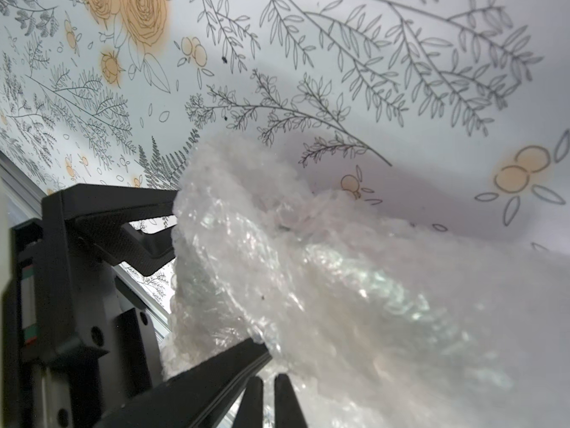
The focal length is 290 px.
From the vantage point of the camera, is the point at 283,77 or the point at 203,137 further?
the point at 203,137

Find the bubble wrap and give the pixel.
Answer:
[382, 302]

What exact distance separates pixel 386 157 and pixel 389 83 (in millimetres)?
27

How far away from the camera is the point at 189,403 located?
81 mm

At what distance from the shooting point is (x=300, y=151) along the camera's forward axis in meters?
0.146

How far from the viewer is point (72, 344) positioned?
85 millimetres

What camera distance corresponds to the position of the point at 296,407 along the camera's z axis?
0.076m

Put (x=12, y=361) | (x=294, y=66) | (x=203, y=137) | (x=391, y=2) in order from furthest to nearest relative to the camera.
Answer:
(x=203, y=137) > (x=294, y=66) > (x=391, y=2) > (x=12, y=361)

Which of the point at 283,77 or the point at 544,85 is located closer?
the point at 544,85

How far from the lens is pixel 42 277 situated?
3.69 inches

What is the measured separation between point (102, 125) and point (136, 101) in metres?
0.055

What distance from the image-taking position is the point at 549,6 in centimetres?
9.1

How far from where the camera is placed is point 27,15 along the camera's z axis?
0.725 ft

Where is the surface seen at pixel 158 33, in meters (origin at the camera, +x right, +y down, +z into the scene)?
(-0.073, -0.096, 0.163)

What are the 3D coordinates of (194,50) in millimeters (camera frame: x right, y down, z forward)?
(-50, -82, 156)

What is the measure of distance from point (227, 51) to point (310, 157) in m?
0.066

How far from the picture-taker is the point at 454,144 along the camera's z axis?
4.47 inches

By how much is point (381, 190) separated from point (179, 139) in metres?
0.130
